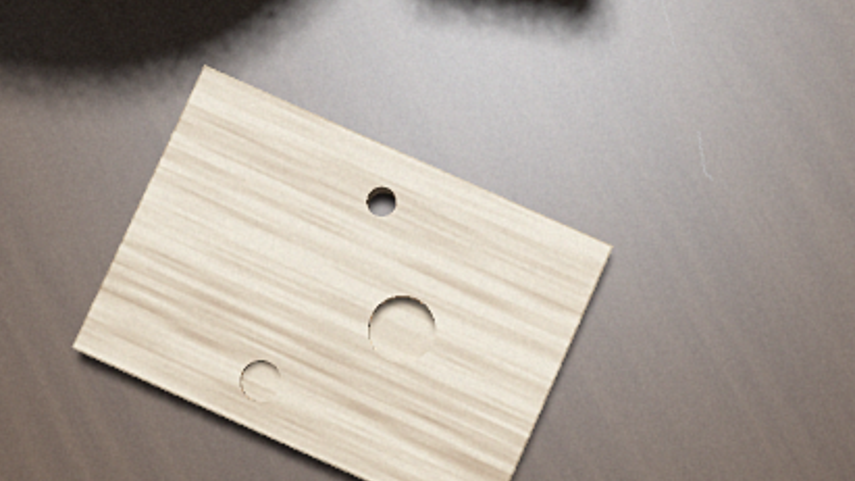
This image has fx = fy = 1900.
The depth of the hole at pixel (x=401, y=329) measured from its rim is 7 millimetres.
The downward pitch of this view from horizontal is 84 deg.
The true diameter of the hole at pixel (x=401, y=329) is 16 millimetres.
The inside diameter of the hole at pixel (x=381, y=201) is 7 millimetres.
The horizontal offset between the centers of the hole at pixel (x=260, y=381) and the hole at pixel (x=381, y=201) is 52 millimetres.
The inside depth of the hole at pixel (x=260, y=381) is 4 millimetres.
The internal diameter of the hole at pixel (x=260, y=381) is 10 millimetres.
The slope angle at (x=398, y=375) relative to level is 0 deg.
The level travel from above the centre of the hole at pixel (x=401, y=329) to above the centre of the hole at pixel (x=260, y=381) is 36 millimetres.
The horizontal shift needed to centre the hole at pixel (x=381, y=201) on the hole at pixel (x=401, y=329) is 31 millimetres.
